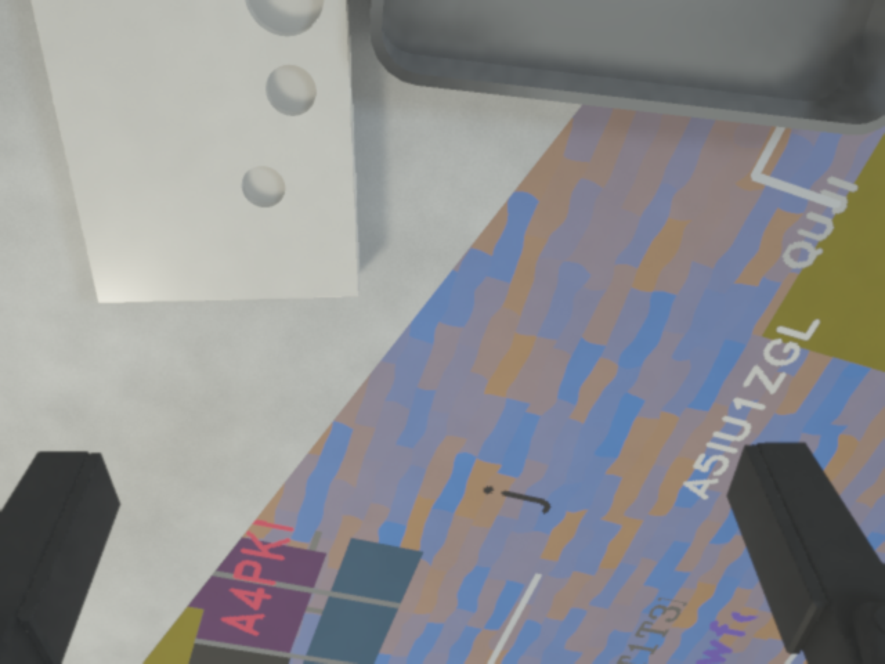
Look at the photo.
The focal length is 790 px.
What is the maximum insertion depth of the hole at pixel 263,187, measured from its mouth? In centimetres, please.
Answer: 0.4 centimetres
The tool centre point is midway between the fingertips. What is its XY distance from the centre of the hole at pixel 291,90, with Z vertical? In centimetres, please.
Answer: 4.0 centimetres
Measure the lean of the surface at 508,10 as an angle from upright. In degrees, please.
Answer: 90°
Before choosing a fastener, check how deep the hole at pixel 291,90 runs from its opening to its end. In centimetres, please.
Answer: 0.5 centimetres
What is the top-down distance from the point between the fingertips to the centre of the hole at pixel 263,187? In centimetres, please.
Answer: 4.4 centimetres
